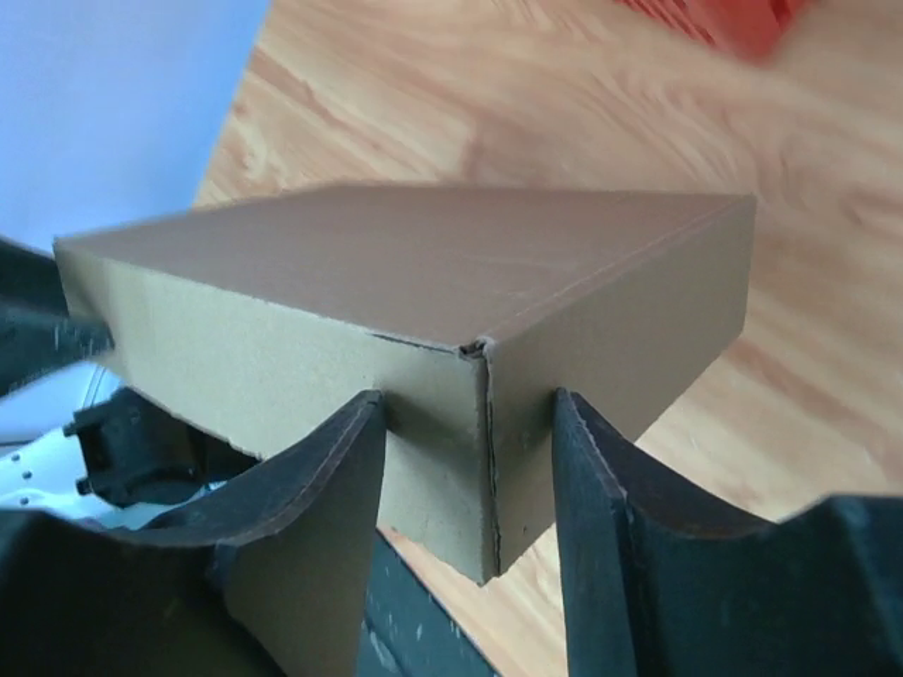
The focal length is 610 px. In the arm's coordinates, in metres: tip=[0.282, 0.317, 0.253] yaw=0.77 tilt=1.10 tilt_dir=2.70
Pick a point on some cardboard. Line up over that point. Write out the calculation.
Cardboard: pixel (457, 296)
Where the gripper would land: (437, 408)
Error right in the picture ~ 0.000 m
Error up in the picture ~ 0.029 m
Picture right, in the arm's axes = (cos(yaw), sin(yaw)) = (cos(0.77), sin(0.77)) = (0.718, 0.696)
Picture up, in the arm's axes = (-sin(yaw), cos(yaw)) = (-0.696, 0.718)
Move = error right * picture right + error up * picture up = 0.000 * (0.718, 0.696) + 0.029 * (-0.696, 0.718) = (-0.020, 0.021) m
New position = tip + move = (0.282, 0.317) + (-0.020, 0.021) = (0.262, 0.338) m
Distance to move = sqrt((-0.020)**2 + 0.021**2) = 0.029 m
Already lined up (within 0.02 m)? 0.029 >= 0.02, so no
